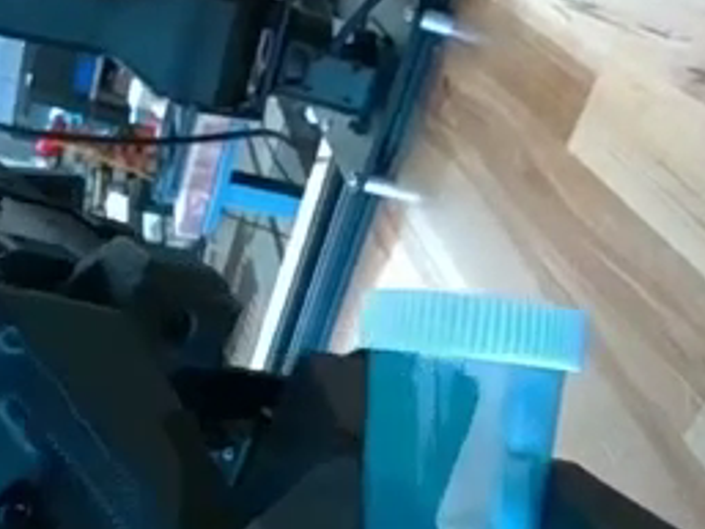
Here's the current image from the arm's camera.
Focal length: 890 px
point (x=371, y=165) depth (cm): 58
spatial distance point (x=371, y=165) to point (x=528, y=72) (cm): 17
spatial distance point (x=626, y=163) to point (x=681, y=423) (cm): 11
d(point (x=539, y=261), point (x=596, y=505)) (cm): 31
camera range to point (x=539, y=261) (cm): 39
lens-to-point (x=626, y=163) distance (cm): 34
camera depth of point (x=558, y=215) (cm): 38
